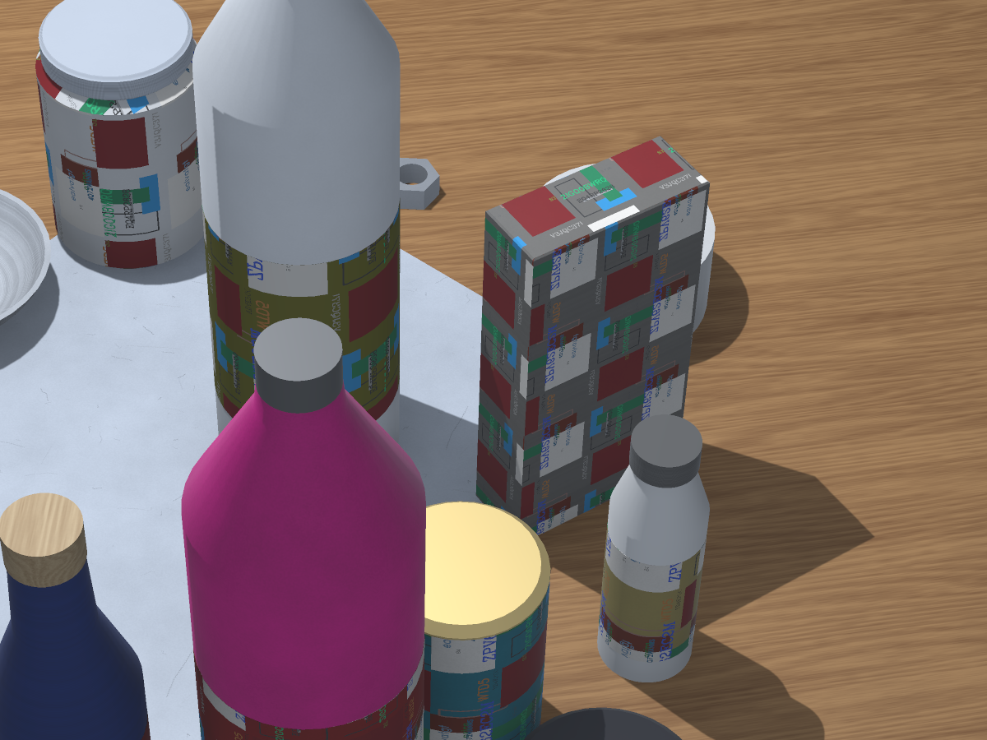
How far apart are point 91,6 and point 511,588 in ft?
1.335

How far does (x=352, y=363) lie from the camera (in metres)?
1.203

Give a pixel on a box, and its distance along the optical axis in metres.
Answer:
(585, 328), 1.164 metres

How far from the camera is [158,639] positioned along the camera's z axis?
1.201 m

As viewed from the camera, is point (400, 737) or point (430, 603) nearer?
point (400, 737)

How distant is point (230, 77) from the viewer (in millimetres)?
1096

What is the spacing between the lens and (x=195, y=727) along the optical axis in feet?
3.830

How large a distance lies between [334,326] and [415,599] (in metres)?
0.240

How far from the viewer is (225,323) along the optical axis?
1198mm

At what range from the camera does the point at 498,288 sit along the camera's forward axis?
115.2 centimetres

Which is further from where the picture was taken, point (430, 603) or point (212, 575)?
point (430, 603)

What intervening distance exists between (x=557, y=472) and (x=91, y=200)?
0.286 m

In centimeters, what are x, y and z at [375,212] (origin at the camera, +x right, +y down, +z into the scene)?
(-5.1, -6.8, 114.9)

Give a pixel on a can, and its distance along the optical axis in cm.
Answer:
(483, 623), 107.4 cm

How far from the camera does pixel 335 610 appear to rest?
0.932m

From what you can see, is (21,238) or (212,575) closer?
(212,575)

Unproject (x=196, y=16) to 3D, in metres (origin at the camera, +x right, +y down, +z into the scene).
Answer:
(-0.170, -0.202, 1.515)

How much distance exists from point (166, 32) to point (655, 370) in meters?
0.299

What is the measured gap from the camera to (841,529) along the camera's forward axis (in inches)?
49.54
